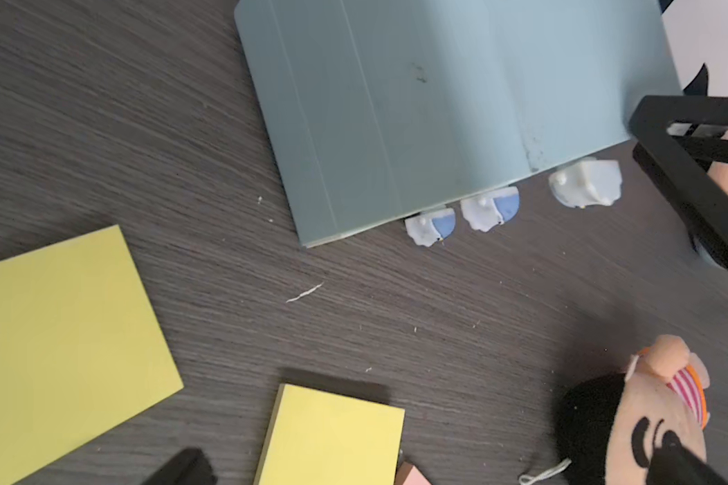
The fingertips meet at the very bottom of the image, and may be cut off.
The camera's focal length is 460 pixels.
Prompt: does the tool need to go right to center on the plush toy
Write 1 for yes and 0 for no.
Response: 1

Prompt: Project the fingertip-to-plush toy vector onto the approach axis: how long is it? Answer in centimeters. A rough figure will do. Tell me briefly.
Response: 17 centimetres in the pointing direction.

